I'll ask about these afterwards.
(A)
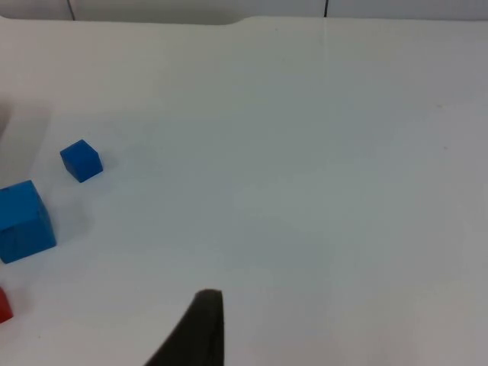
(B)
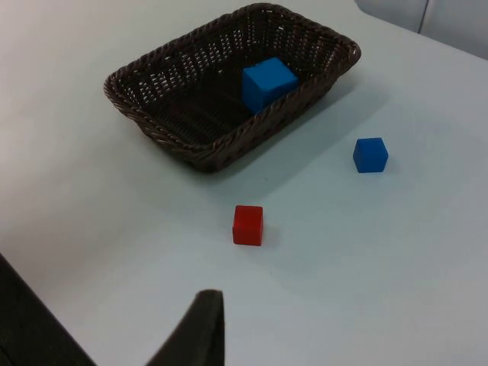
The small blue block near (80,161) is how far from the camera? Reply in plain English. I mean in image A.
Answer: It's roughly 49.7 cm from the lens.
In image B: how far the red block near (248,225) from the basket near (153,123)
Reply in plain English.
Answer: approx 15.7 cm
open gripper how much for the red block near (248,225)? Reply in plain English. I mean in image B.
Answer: About 3.0 cm across.
